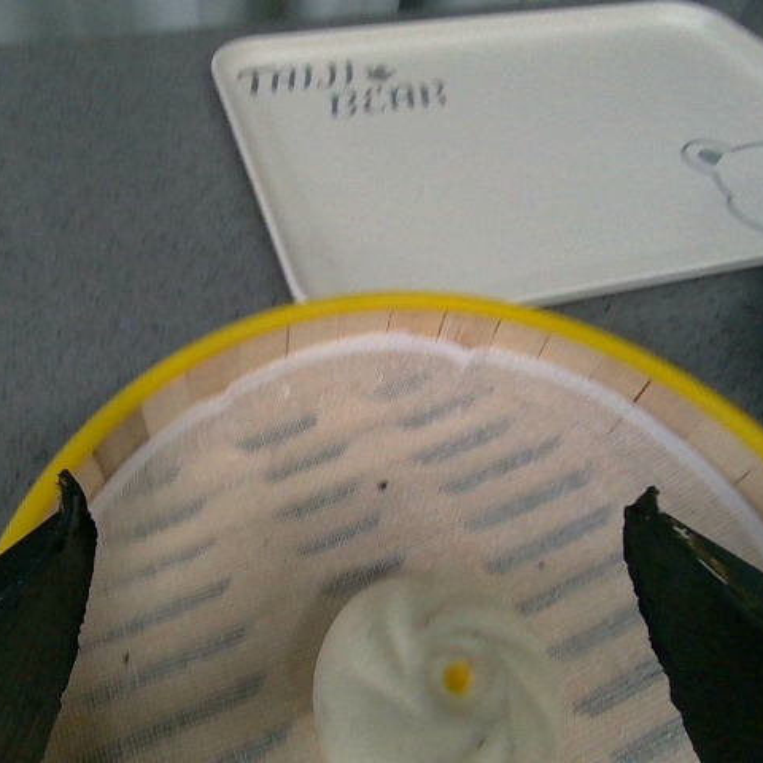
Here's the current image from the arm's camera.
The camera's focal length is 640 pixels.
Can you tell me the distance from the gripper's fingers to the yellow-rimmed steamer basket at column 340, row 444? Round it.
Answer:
~4 inches
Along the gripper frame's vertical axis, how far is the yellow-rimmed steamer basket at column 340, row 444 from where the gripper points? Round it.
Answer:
down 2 inches
